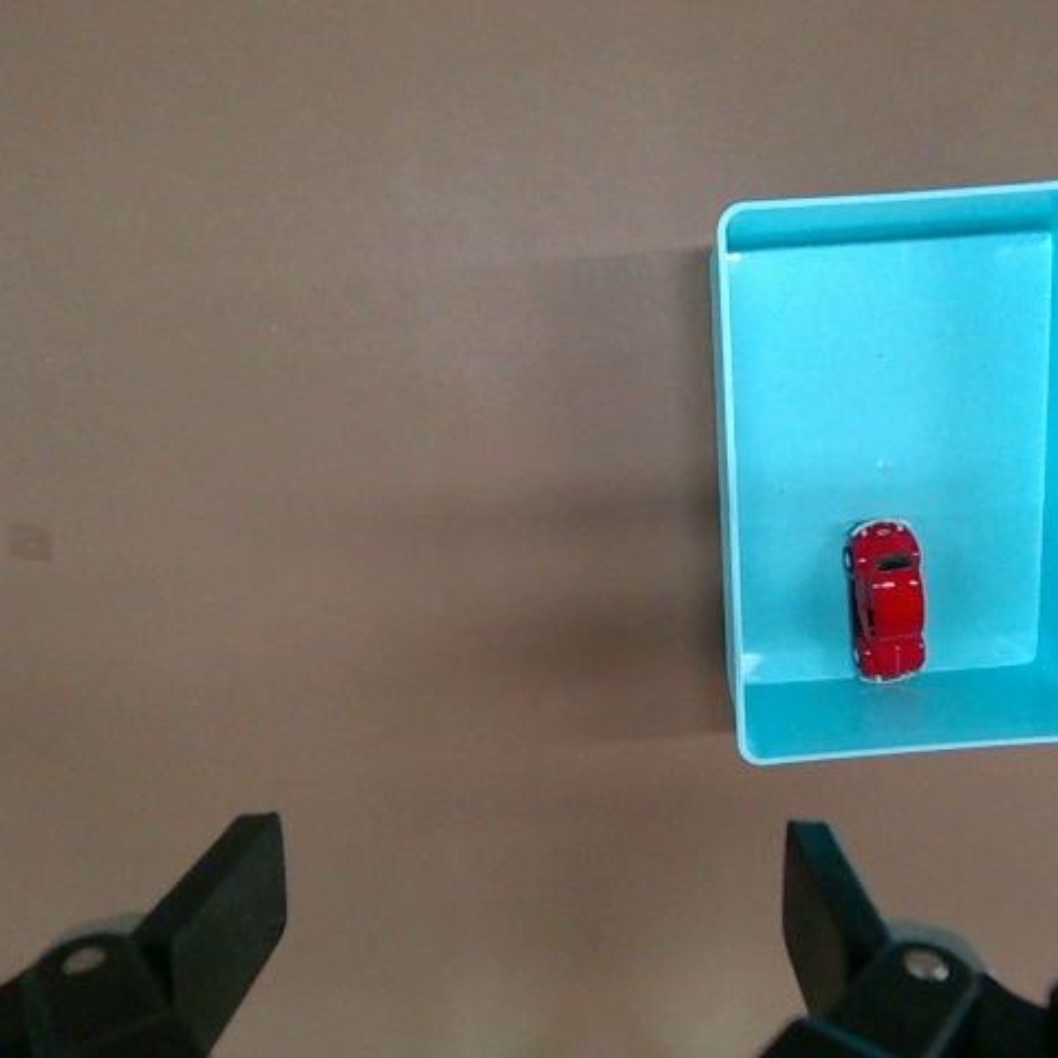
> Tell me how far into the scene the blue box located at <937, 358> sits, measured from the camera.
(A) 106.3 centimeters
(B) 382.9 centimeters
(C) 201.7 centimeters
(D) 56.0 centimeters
(D) 56.0 centimeters
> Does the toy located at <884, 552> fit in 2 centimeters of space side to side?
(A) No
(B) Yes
(A) No
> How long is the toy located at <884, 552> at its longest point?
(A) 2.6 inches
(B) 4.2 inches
(B) 4.2 inches
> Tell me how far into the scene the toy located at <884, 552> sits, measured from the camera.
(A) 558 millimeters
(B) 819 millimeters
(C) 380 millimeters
(A) 558 millimeters
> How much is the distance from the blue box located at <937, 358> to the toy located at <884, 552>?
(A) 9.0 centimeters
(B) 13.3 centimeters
(B) 13.3 centimeters
